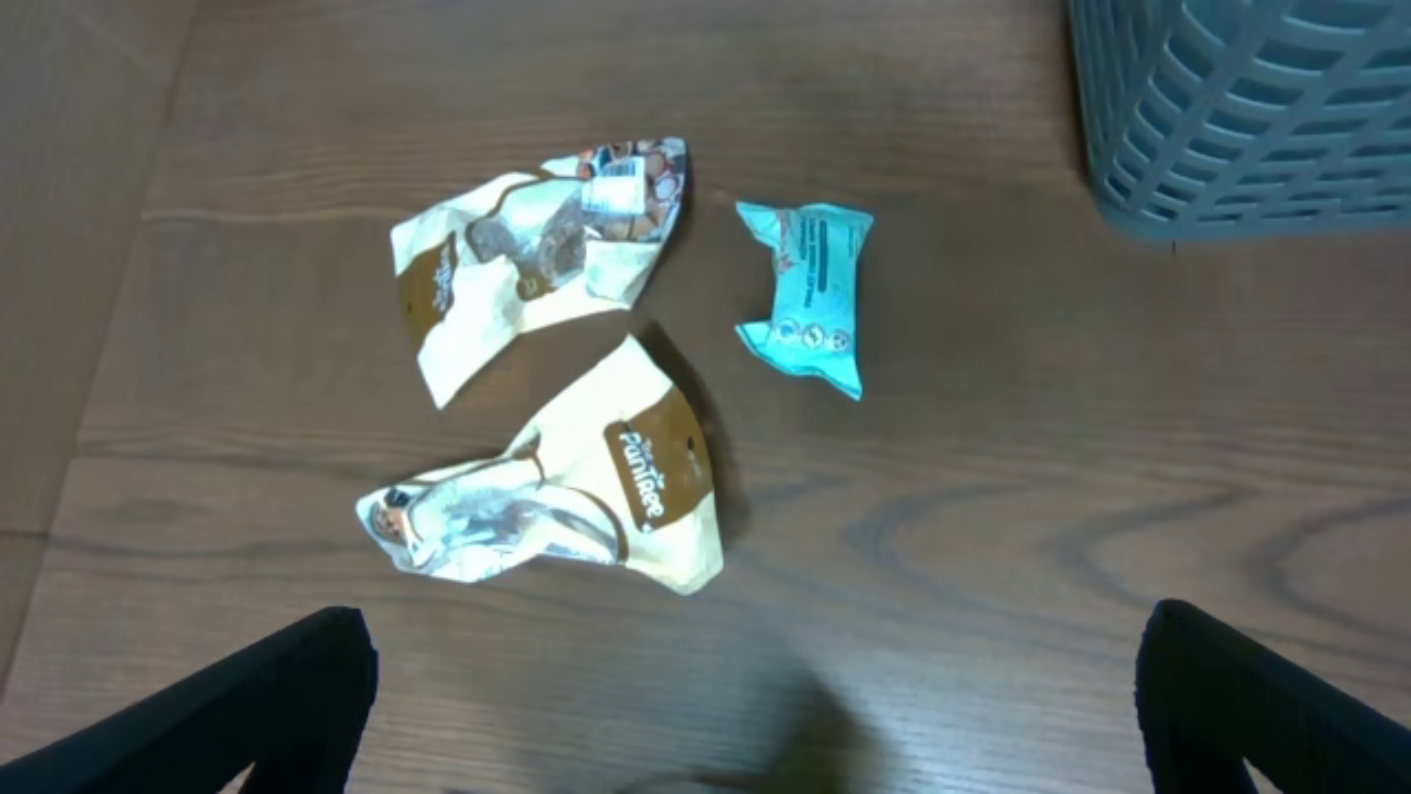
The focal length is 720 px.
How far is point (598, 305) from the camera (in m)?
0.473
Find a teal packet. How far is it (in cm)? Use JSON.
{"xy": [805, 340], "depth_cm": 40.4}
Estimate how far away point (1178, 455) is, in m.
0.394
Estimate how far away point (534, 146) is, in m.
0.525
